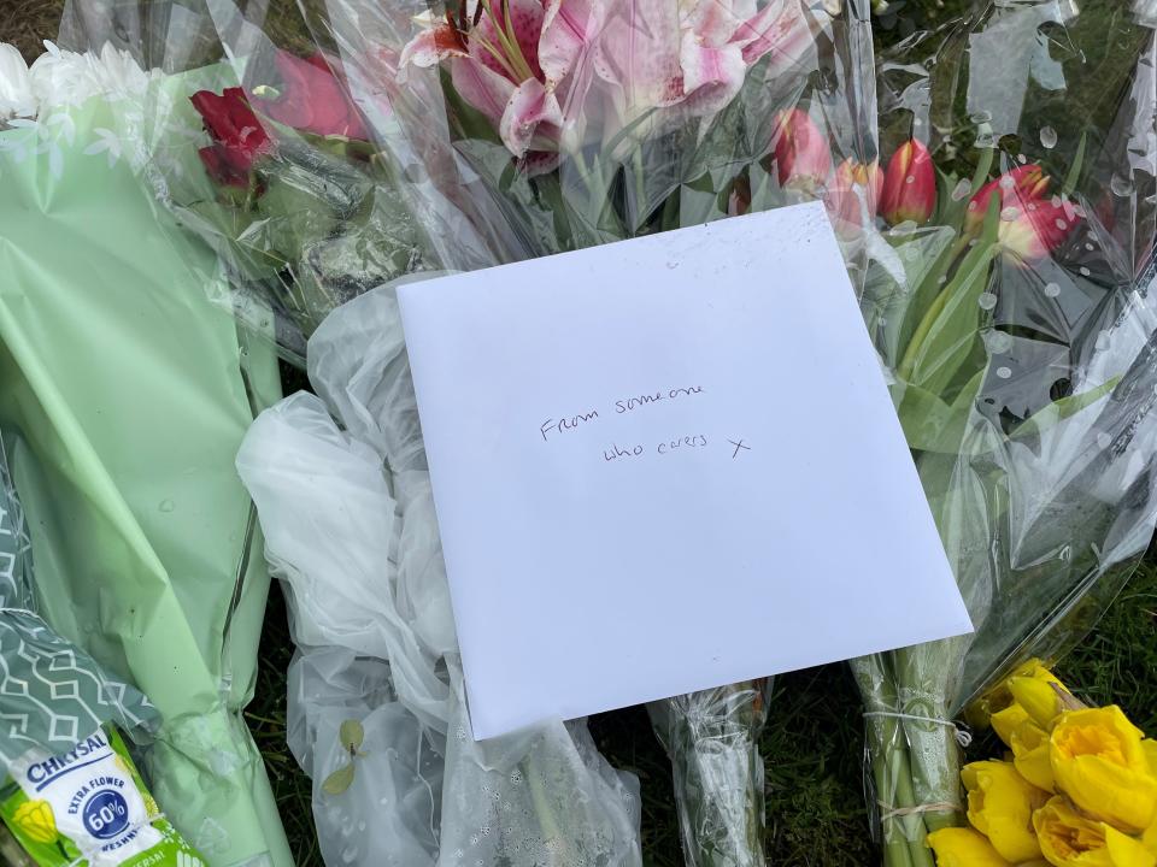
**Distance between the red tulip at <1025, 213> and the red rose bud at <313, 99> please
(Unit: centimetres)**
25.9

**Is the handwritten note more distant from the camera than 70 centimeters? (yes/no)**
No

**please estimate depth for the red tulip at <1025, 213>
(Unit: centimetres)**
50.0

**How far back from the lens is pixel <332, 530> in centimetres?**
51.7

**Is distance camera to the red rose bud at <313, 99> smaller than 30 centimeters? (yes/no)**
No

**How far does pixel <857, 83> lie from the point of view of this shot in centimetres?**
50.2

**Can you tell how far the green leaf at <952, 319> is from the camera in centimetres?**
49.6

